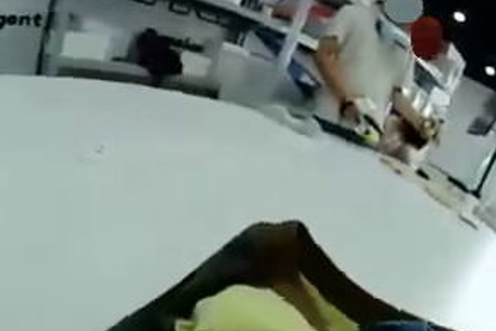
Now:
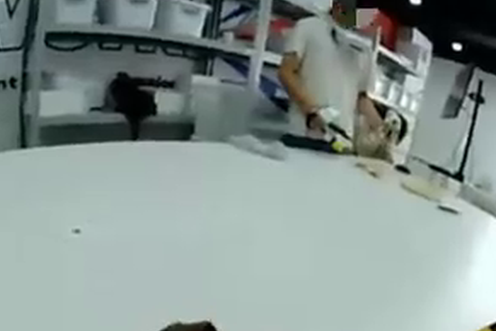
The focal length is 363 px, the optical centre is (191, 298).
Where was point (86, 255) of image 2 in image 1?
[81, 168]
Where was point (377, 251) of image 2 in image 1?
[399, 235]
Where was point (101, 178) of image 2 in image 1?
[111, 113]
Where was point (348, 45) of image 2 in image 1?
[392, 40]
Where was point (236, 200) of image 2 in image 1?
[253, 157]
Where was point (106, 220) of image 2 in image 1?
[110, 144]
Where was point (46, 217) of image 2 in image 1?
[45, 133]
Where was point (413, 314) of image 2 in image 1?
[440, 302]
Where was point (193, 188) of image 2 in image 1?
[208, 138]
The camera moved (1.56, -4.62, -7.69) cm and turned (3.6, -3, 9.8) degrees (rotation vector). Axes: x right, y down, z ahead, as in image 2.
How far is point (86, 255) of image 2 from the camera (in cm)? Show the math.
In image 1: (81, 168)
Lens distortion: too large to triangulate
Estimated depth ≈ 49.3 cm
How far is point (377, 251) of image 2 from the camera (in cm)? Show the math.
In image 1: (399, 235)
Lens distortion: too large to triangulate
Estimated depth ≈ 59.2 cm
